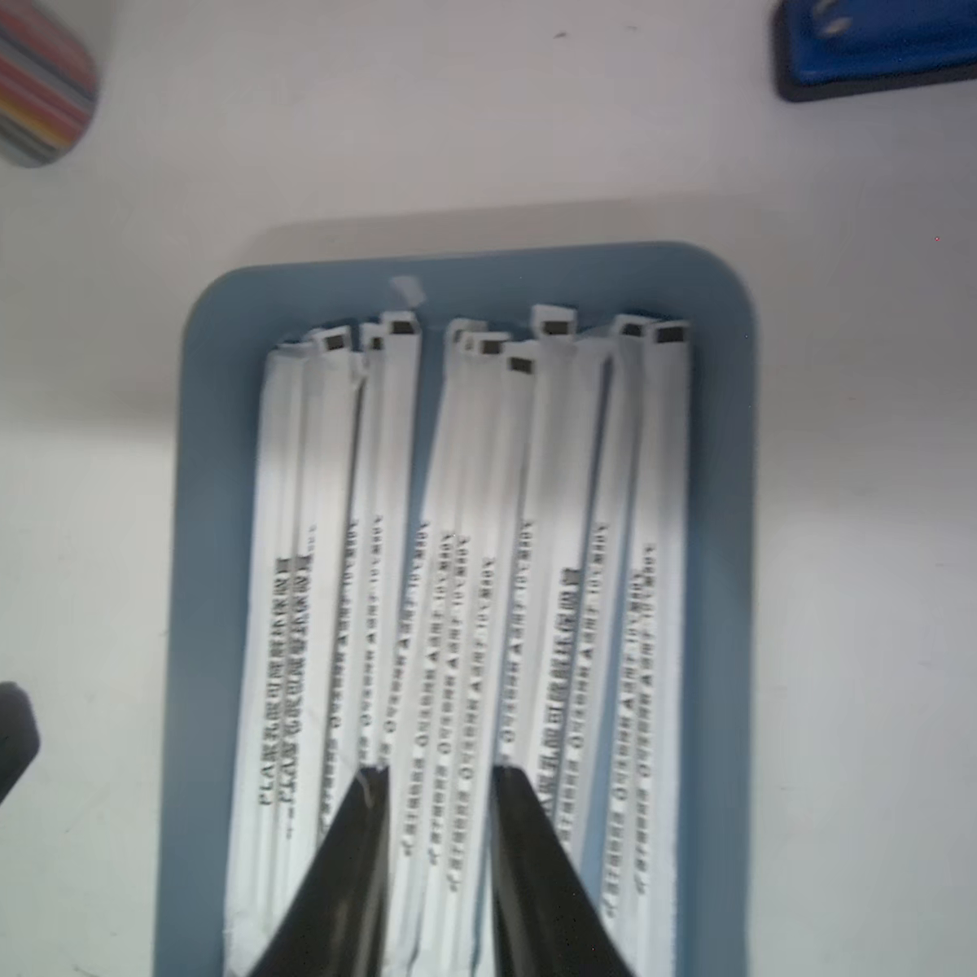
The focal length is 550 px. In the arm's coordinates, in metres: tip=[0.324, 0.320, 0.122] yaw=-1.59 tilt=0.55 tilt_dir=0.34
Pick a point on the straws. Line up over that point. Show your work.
Straws: pixel (469, 592)
Where the gripper would land: (484, 651)
Gap right in the picture ≈ -0.005 m
Gap up in the picture ≈ 0.019 m
Picture right, in the arm's axes = (cos(yaw), sin(yaw)) = (cos(-1.59), sin(-1.59)) = (-0.019, -1.000)
Picture up, in the arm's axes = (-sin(yaw), cos(yaw)) = (1.000, -0.019)
Move = gap right × picture right + gap up × picture up = -0.005 × (-0.019, -1.000) + 0.019 × (1.000, -0.019) = (0.019, 0.005) m
Goal = tip + move = (0.324, 0.320) + (0.019, 0.005) = (0.343, 0.325) m
Distance to move = √(0.019² + 0.005²) = 0.01965 m
Lined up before moving (within 0.02 m)? 0.01965 < 0.02, so yes
